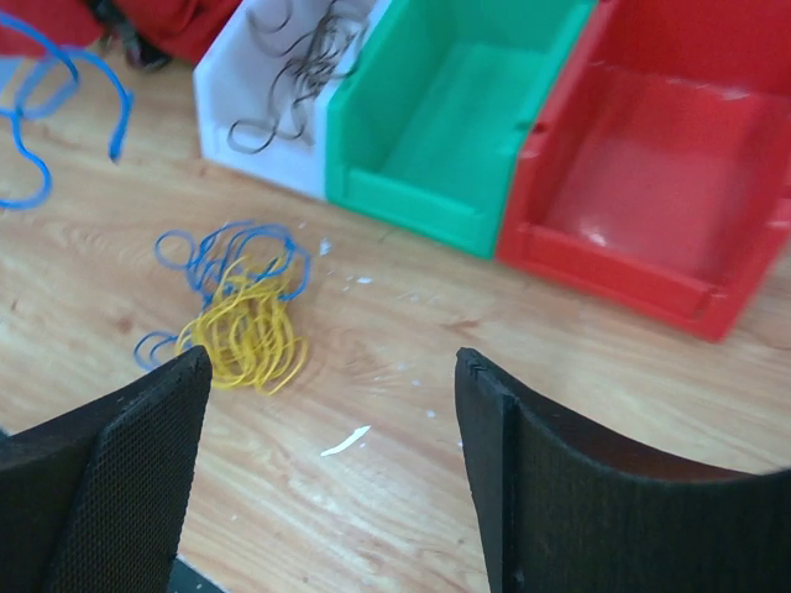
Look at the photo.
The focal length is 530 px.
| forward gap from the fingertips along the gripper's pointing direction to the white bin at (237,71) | 30 cm. |
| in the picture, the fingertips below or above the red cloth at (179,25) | Below. |
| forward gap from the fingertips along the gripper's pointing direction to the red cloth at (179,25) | 38 cm. |
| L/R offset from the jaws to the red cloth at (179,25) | Left by 14 cm. |
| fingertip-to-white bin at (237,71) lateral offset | Left by 8 cm. |
